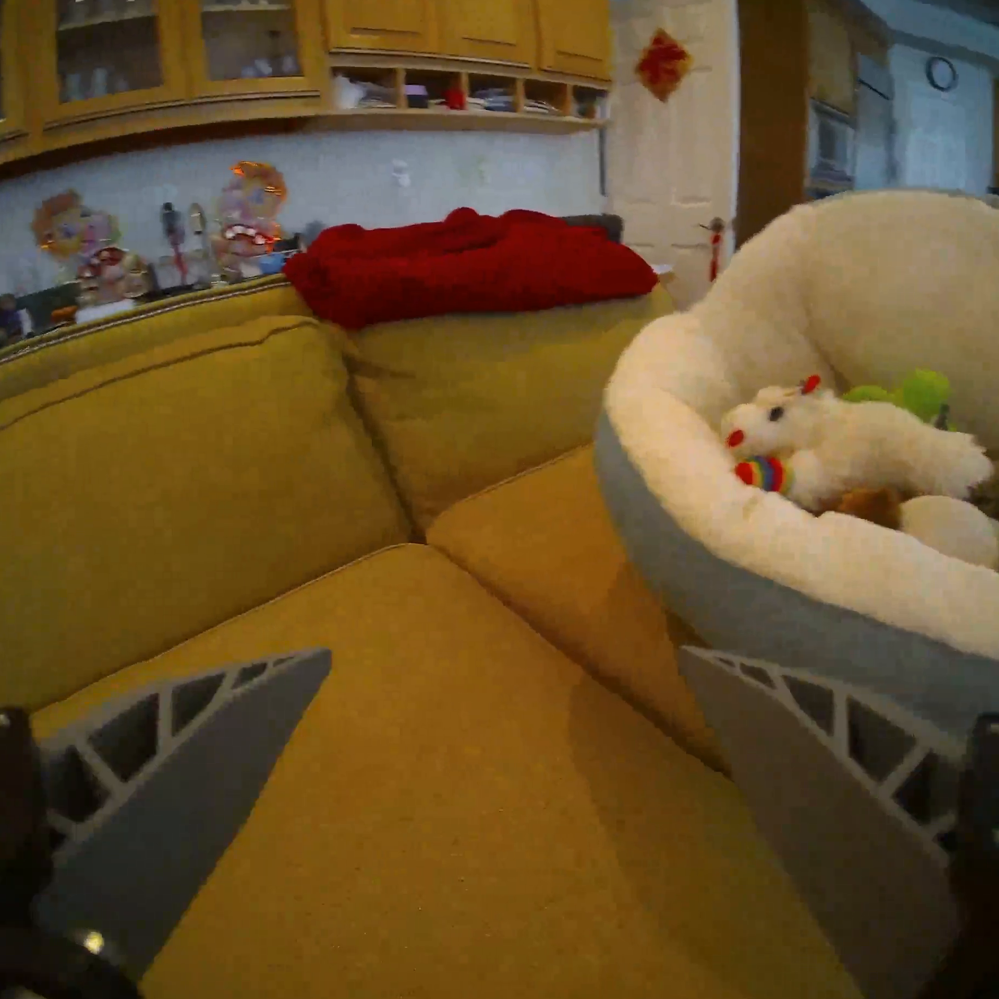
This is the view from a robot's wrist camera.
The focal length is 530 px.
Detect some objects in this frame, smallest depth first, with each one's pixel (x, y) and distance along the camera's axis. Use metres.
1. striped rainbow ball: [767, 473]; 0.294 m
2. white plush toy: [808, 444]; 0.305 m
3. green plush toy: [924, 393]; 0.306 m
4. red blanket: [351, 276]; 0.643 m
5. red door decoration: [663, 65]; 2.144 m
6. round wall clock: [941, 73]; 3.027 m
7. white door: [931, 139]; 3.353 m

